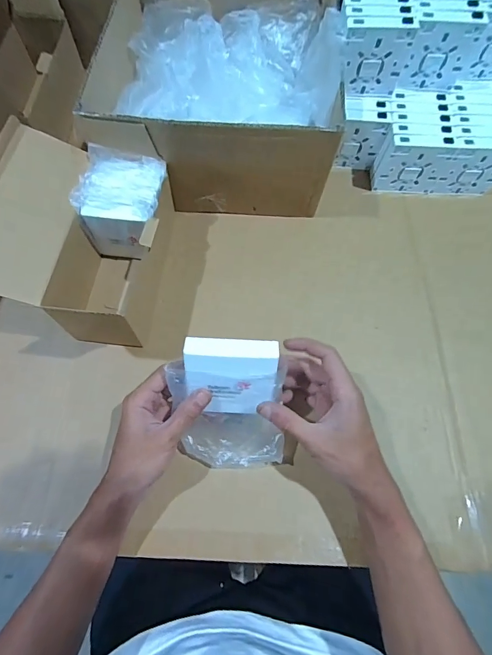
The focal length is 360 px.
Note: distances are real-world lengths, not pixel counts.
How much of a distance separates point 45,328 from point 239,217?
307 millimetres

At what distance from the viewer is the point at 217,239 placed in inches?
20.18

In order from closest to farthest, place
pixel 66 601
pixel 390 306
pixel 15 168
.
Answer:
pixel 66 601
pixel 15 168
pixel 390 306

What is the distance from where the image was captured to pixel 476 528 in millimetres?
385

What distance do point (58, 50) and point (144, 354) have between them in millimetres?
479

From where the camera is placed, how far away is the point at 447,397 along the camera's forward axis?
44.4cm

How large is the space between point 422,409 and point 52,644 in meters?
0.432

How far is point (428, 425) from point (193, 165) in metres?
0.427

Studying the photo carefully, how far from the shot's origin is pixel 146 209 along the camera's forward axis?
15.73 inches

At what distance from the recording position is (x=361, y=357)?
0.462 meters

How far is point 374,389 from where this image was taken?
0.452 meters

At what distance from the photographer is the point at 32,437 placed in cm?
40.7

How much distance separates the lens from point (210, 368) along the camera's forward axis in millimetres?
330

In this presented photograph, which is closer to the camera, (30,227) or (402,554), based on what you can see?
(402,554)

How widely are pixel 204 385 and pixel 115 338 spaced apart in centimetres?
14.8

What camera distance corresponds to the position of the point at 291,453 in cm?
40.5

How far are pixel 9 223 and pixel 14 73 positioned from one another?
14.37 inches

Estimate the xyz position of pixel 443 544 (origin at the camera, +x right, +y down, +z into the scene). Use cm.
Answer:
(20.1, 22.1, 37.8)

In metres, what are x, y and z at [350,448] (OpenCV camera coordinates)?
(0.090, 0.106, 0.318)

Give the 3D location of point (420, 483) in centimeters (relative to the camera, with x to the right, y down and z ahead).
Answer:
(19.1, 17.2, 40.5)

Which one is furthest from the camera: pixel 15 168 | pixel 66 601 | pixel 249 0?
pixel 249 0

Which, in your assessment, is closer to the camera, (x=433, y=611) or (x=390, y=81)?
(x=433, y=611)

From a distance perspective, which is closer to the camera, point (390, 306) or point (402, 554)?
point (402, 554)
